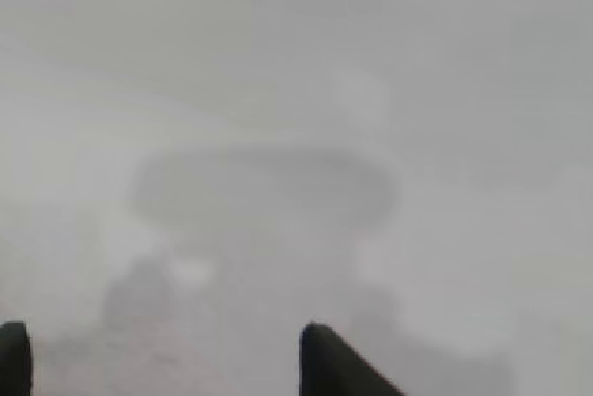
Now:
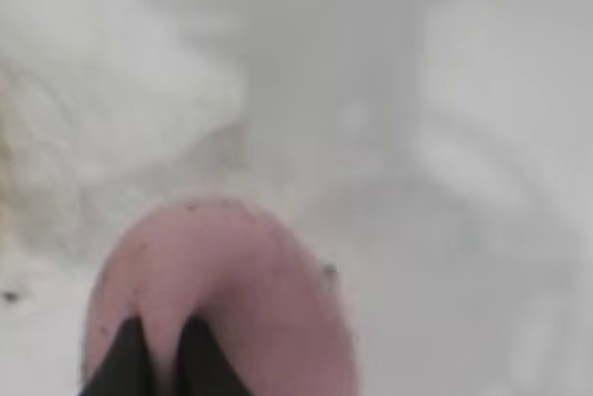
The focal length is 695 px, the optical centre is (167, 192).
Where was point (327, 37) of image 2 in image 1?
[179, 242]
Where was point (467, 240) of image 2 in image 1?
hidden
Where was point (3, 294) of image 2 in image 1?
out of view
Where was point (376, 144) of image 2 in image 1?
[229, 325]
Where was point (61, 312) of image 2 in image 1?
out of view
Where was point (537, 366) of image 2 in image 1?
out of view
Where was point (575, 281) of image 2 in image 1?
out of view
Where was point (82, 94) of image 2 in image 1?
out of view
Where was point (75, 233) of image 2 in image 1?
out of view
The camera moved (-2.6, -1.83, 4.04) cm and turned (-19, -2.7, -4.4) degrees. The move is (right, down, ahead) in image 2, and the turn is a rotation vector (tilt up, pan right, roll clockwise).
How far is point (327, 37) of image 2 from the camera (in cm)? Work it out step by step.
Same point in image 1: (179, 242)
Lens distortion: small
Corrected for the turn = (179, 242) rotated by (19, 2.7, 4.4) degrees = (218, 9)
Parallax in x = 218 - 327 = -109 px
Pixels from centre = 218 - 167 = 51 px
Depth = (focal length · move right - pixels from centre · move ahead) / parallax = (695 · (-2.6) - 51 · 4.04) / (-109) = (-1807 - 206.04) / (-109) = -2013.04 / (-109) = 18.5 cm
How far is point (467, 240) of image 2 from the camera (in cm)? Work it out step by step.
Same point in image 1: hidden, so can't triangulate
Depth by eye ≈ 19.4 cm
